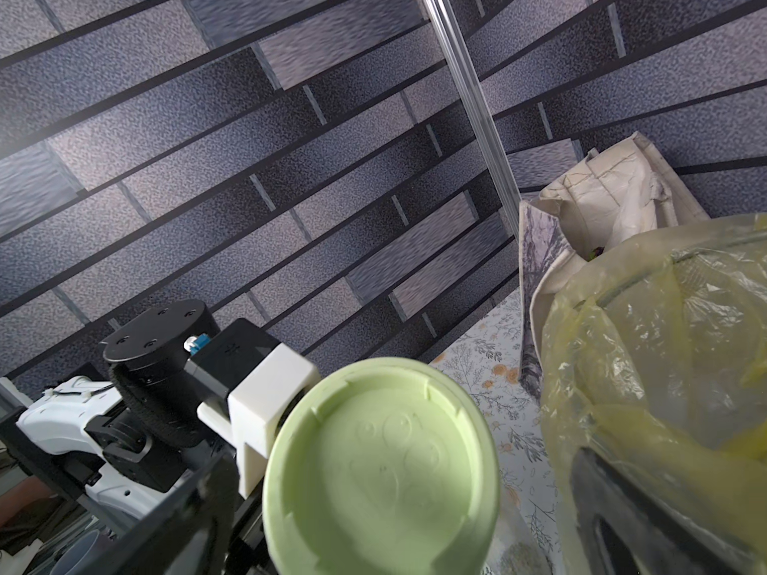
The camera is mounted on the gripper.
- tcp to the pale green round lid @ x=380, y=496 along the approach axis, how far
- About 0.005m.
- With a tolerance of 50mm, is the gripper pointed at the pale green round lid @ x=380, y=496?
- Yep.
